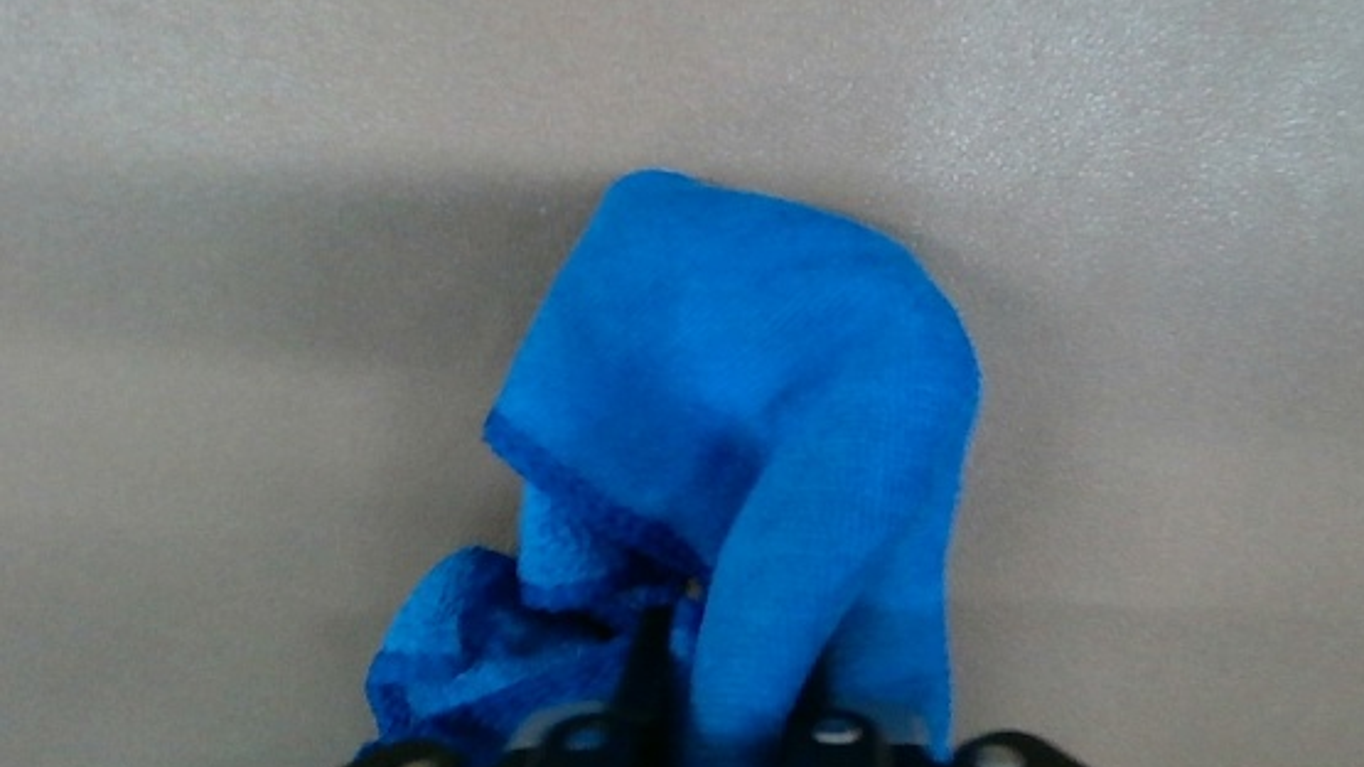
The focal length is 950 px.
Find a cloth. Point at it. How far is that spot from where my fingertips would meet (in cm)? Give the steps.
Where the fingertips would meet: at (729, 660), depth ≈ 16.4 cm
Cloth: at (733, 414), depth ≈ 12.7 cm
Forward = object depth - fingertip depth = 12.7 - 16.4 = -3.7 cm
Right of the fingertips ≈ 0.3 cm
Down from the fingertips ≈ -4.6 cm
Straight-line distance = √(forward² + right² + down²) = √((-3.7)² + 0.3² + (-4.6)²) = 5.9 cm
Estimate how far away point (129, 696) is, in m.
0.170
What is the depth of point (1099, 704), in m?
0.166
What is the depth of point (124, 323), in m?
0.160
